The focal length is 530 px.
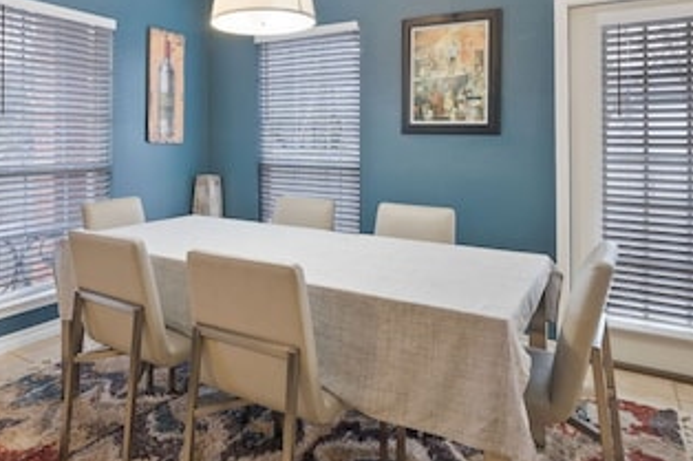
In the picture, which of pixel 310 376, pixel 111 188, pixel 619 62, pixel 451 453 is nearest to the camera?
pixel 310 376

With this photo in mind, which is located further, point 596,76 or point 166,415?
point 596,76

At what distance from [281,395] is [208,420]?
1.01 m

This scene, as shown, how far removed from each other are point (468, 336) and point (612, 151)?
199 cm

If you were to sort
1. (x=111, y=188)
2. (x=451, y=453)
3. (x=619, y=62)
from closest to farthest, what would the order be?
1. (x=451, y=453)
2. (x=619, y=62)
3. (x=111, y=188)

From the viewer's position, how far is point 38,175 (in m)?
3.12

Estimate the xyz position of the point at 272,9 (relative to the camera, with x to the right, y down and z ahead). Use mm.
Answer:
(-287, -851, 1915)

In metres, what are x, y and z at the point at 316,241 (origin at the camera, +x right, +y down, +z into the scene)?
(-0.16, 0.03, 2.49)

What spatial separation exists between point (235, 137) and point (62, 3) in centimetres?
167

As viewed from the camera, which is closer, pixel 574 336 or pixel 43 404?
pixel 574 336

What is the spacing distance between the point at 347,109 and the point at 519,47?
3.91ft

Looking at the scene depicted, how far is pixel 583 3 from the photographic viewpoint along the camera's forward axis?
9.74 feet

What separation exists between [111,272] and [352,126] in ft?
7.51

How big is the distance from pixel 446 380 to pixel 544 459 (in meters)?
1.01

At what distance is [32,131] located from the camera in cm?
302

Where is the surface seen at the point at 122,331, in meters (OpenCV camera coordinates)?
(-0.83, 0.36, 1.95)

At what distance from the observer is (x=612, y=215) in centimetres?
314

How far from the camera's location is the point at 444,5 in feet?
10.9

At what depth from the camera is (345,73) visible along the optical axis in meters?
3.73

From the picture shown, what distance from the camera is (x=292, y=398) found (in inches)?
62.3

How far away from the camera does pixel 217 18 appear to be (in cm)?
209

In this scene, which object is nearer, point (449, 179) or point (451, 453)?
point (451, 453)

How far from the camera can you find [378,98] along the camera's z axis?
11.9ft
